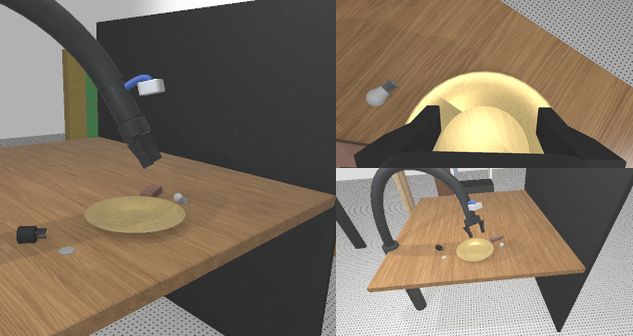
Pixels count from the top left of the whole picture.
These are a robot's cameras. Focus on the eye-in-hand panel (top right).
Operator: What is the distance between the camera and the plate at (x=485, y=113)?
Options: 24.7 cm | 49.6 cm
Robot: 24.7 cm
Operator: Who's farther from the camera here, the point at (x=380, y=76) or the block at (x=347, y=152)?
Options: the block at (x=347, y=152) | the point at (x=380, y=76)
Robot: the point at (x=380, y=76)
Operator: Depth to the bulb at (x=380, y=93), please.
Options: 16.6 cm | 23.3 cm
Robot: 23.3 cm
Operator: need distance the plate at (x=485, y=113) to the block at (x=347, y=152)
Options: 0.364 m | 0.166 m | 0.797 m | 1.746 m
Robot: 0.166 m
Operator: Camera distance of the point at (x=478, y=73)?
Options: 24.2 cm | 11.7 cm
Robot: 24.2 cm
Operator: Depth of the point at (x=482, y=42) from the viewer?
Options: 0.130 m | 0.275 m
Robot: 0.275 m
